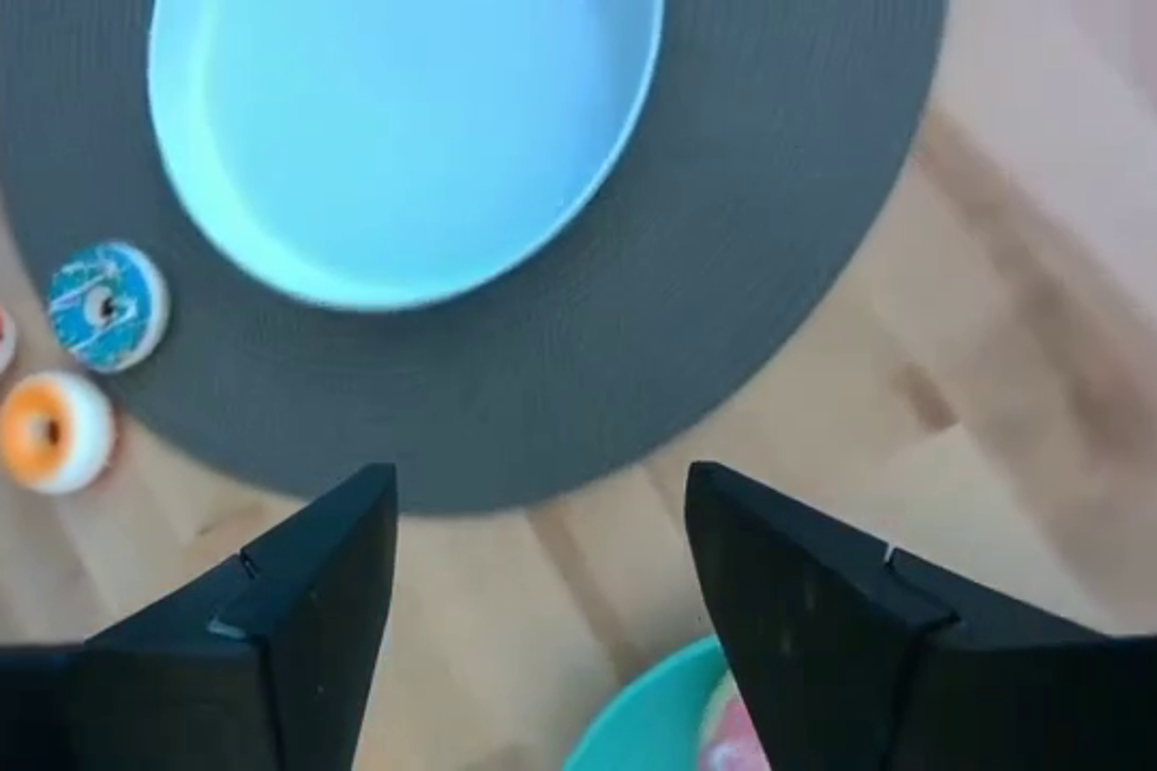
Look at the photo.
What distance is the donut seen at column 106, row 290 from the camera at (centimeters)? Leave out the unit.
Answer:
27
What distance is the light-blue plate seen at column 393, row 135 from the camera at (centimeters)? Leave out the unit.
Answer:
25
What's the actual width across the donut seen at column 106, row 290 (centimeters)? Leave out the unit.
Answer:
5
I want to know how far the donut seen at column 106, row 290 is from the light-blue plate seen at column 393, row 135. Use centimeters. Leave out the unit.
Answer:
13
